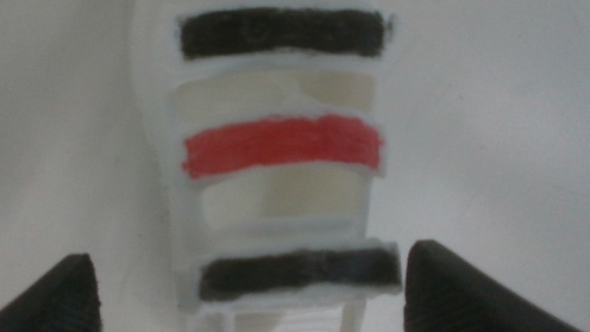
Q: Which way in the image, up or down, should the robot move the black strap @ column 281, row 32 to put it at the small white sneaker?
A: down
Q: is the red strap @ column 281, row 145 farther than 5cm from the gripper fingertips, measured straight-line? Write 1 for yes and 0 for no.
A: 0
